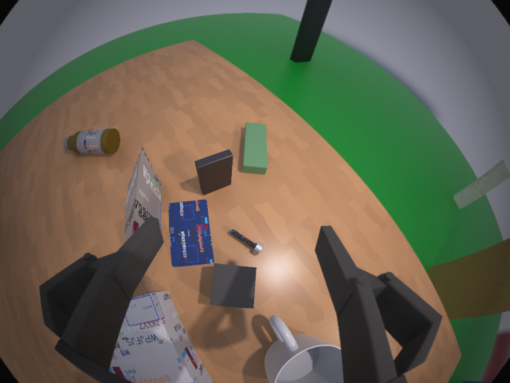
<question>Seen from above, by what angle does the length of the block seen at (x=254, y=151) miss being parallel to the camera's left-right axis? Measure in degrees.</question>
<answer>Approximately 89°</answer>
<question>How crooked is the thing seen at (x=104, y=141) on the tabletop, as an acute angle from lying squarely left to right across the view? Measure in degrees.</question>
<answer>Approximately 1°</answer>
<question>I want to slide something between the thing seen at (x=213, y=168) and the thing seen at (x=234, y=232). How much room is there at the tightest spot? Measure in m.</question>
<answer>Approximately 0.060 metres</answer>
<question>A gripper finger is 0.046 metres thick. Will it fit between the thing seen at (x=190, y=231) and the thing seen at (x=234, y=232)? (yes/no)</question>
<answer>No</answer>
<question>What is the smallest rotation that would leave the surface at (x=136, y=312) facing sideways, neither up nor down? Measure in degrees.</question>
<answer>Approximately 90°</answer>
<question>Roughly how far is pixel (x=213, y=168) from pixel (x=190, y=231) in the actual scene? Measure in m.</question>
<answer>Approximately 0.087 metres</answer>
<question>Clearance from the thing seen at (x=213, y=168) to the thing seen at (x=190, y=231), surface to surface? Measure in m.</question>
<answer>Approximately 0.006 metres</answer>
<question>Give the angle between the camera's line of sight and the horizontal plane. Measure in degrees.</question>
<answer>Approximately 62°</answer>
